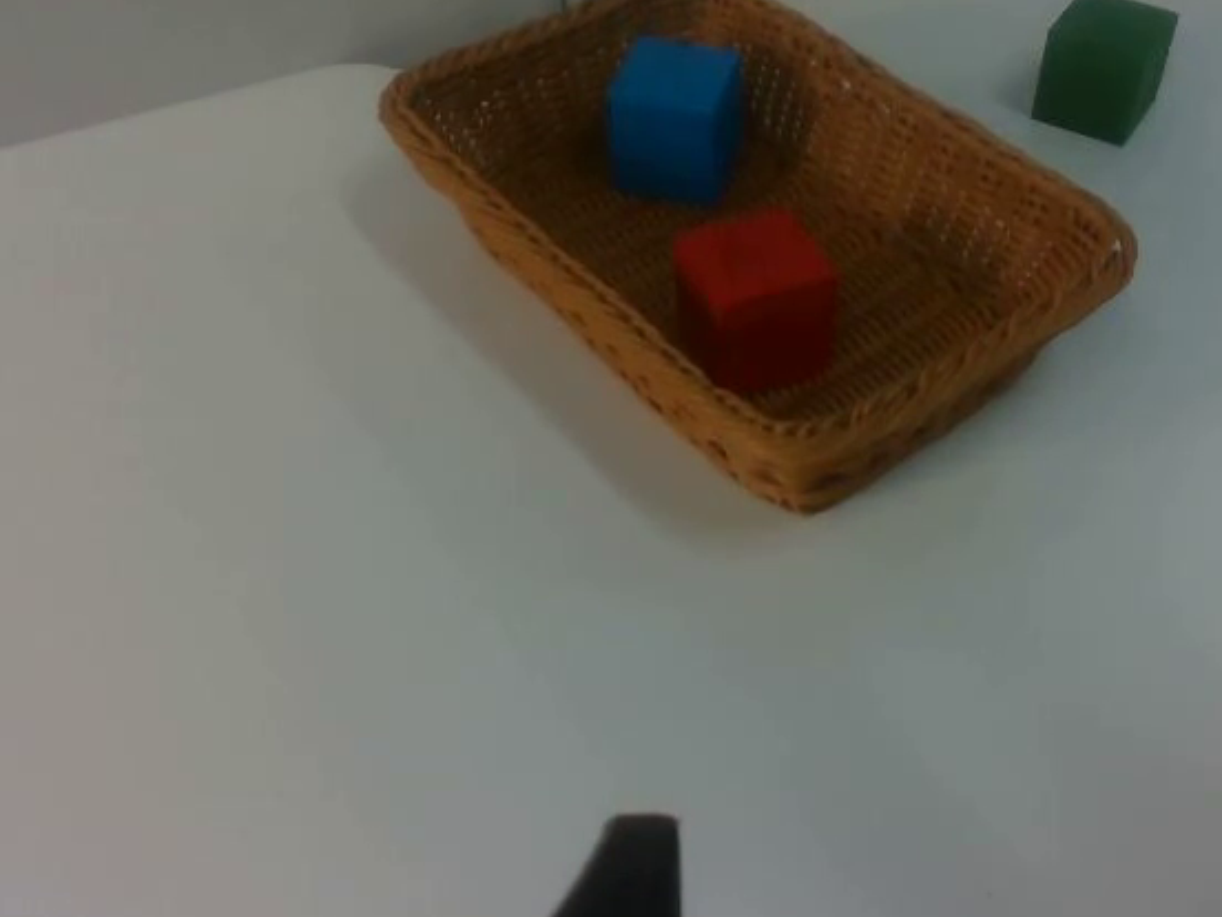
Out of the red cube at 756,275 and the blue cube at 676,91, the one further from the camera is the blue cube.
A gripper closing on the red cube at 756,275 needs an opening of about 0.064 m.
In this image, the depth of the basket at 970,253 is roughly 0.580 m.
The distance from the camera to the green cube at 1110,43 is 0.648 m.
